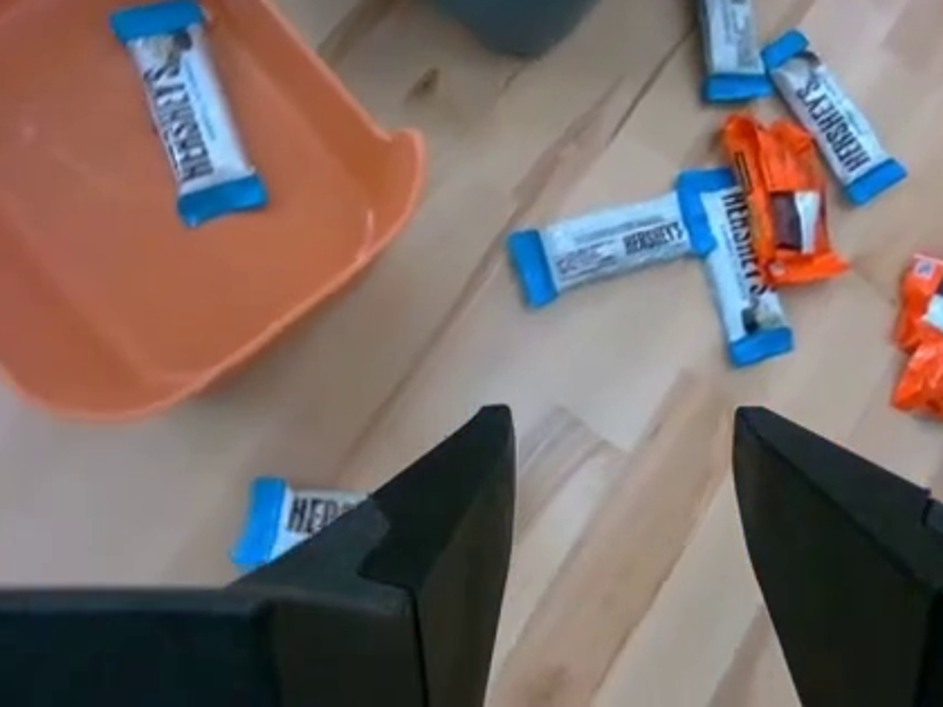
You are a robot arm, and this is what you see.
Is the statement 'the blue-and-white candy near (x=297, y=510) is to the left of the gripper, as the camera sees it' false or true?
true
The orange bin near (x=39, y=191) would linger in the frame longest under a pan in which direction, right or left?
left
